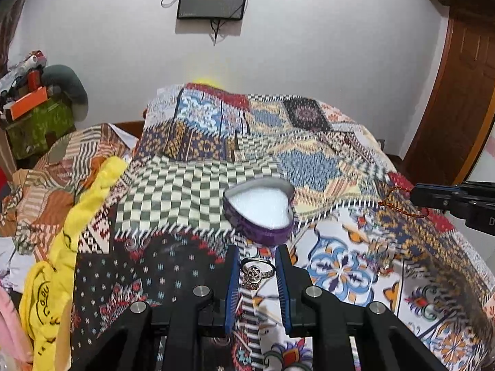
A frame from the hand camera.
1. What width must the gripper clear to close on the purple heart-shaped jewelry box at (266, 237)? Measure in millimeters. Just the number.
90
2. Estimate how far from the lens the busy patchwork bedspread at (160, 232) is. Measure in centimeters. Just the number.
24.6
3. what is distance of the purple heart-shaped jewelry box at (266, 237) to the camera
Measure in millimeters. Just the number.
249
